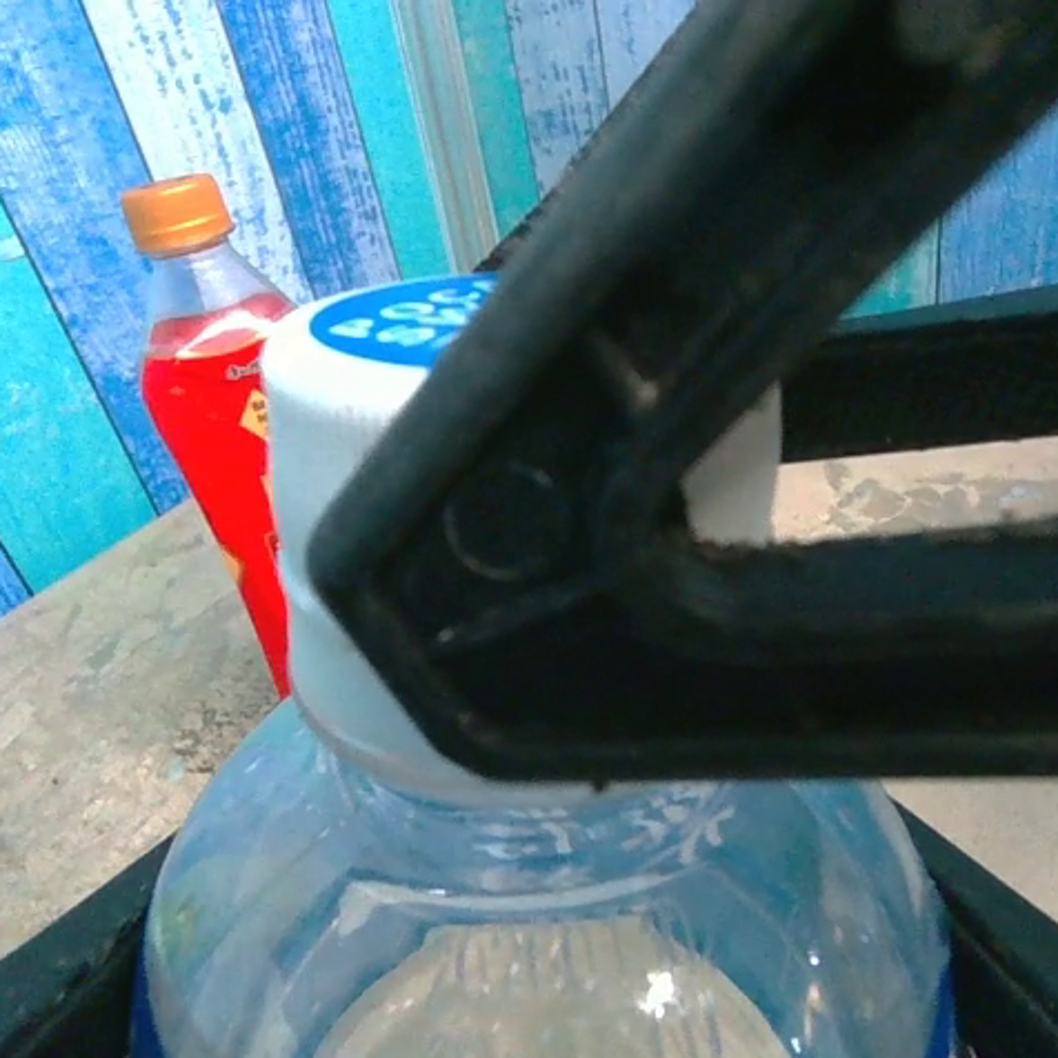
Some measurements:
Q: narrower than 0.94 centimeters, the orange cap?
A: No.
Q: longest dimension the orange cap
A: About 3 centimeters.
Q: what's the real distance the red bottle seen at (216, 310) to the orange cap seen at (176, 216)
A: About 3 centimeters.
